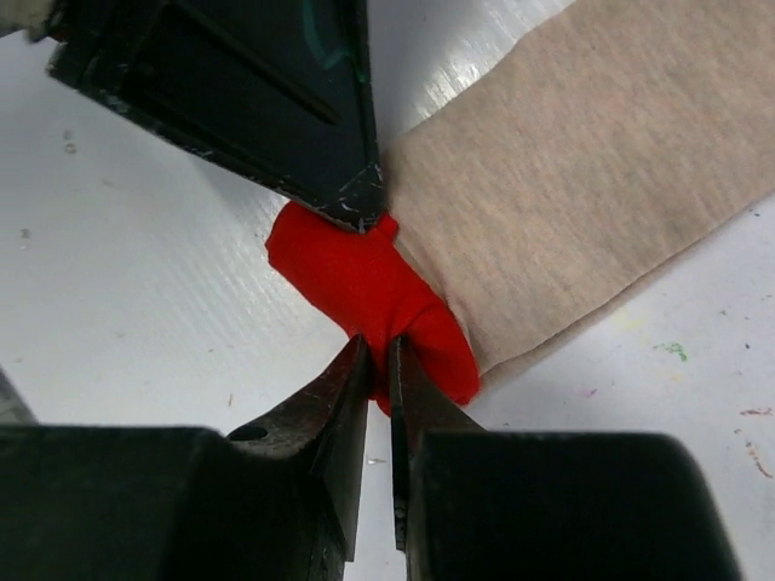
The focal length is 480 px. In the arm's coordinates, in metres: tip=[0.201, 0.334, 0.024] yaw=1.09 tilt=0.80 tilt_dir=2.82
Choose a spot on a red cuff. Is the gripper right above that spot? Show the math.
Red cuff: at (351, 275)
Where the gripper would land: (380, 346)
Offset right in the image ≈ -0.006 m
Offset up in the image ≈ 0.023 m
Image right, in the arm's axes = (cos(yaw), sin(yaw)) = (cos(1.09), sin(1.09)) = (0.462, 0.887)
Image up, in the arm's axes = (-sin(yaw), cos(yaw)) = (-0.887, 0.462)
Move = offset right × image right + offset up × image up = -0.006 × (0.462, 0.887) + 0.023 × (-0.887, 0.462) = (-0.023, 0.005) m
Goal = tip + move = (0.201, 0.334) + (-0.023, 0.005) = (0.178, 0.339) m
Distance to move = √((-0.023)² + 0.005²) = 0.024 m
Lined up (within 0.02 m)? 0.024 ≥ 0.02, so no
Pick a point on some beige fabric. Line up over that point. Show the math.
Beige fabric: at (618, 136)
Where the gripper would land: (380, 346)
Offset right in the image ≈ 0.072 m
Offset up in the image ≈ 0.066 m
Image right, in the arm's axes = (cos(yaw), sin(yaw)) = (cos(1.09), sin(1.09)) = (0.462, 0.887)
Image up, in the arm's axes = (-sin(yaw), cos(yaw)) = (-0.887, 0.462)
Move = offset right × image right + offset up × image up = 0.072 × (0.462, 0.887) + 0.066 × (-0.887, 0.462) = (-0.025, 0.094) m
Goal = tip + move = (0.201, 0.334) + (-0.025, 0.094) = (0.176, 0.428) m
Distance to move = √((-0.025)² + 0.094²) = 0.097 m
Lined up already (within 0.02 m)? 0.097 ≥ 0.02, so no
